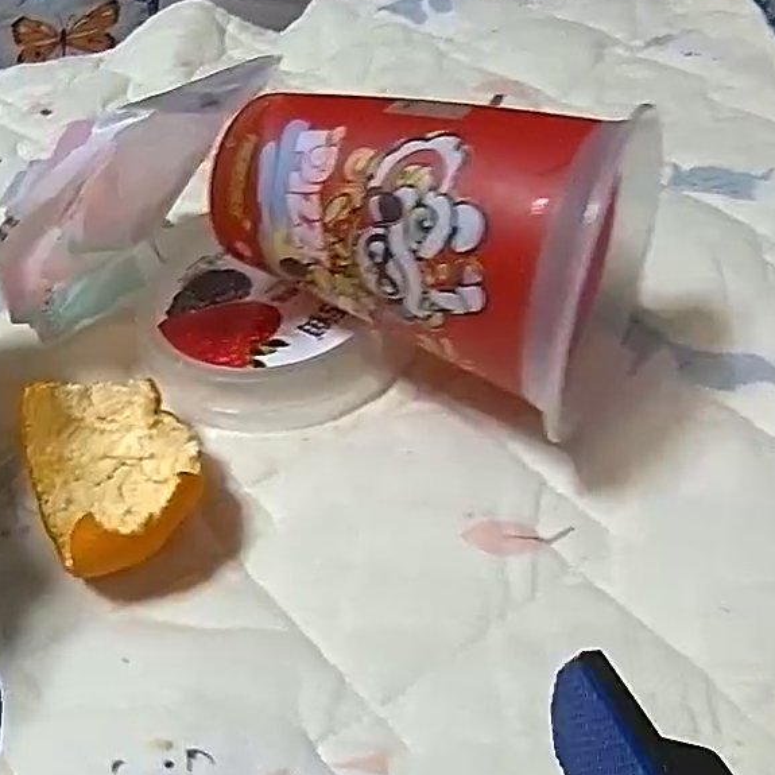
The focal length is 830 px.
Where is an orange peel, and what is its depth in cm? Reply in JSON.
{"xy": [121, 475], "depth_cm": 21.4}
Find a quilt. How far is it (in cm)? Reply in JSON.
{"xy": [539, 650], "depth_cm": 18.3}
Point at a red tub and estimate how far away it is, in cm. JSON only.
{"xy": [431, 245], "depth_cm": 19.0}
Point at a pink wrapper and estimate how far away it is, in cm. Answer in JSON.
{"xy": [95, 205], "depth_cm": 21.2}
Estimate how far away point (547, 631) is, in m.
0.186
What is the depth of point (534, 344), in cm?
18.3
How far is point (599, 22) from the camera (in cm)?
41.8
